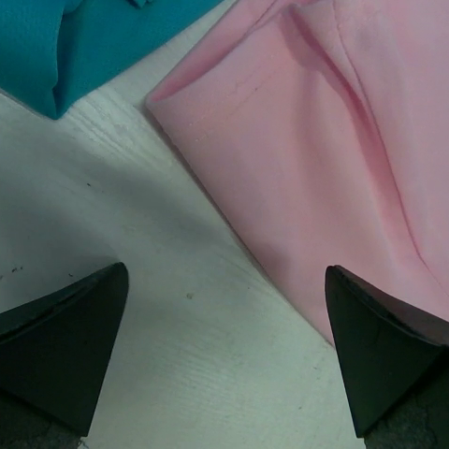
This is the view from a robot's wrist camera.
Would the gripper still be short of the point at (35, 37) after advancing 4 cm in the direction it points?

no

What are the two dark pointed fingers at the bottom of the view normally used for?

They are used for gripping and picking things up.

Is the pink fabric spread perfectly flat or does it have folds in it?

It has folds in it

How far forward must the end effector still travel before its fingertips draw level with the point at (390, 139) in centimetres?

9.6

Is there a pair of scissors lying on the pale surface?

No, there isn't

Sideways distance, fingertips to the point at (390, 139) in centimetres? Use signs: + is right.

+9.3

